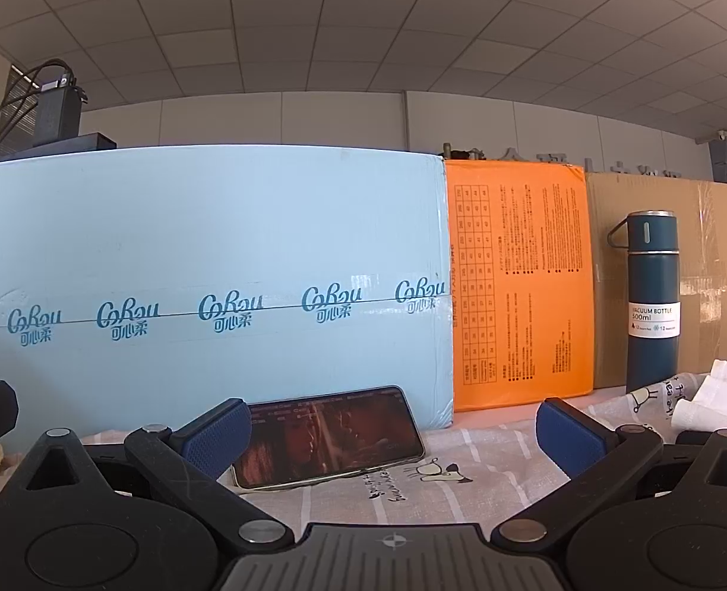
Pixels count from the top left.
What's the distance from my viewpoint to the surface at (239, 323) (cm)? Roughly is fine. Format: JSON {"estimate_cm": 35}
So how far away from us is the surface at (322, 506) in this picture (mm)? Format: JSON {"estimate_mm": 264}
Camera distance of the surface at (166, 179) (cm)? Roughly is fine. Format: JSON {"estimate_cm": 33}
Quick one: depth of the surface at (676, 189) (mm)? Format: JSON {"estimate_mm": 483}
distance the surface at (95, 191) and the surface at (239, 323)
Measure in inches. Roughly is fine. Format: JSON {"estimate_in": 6}
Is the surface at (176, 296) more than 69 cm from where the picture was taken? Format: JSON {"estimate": false}
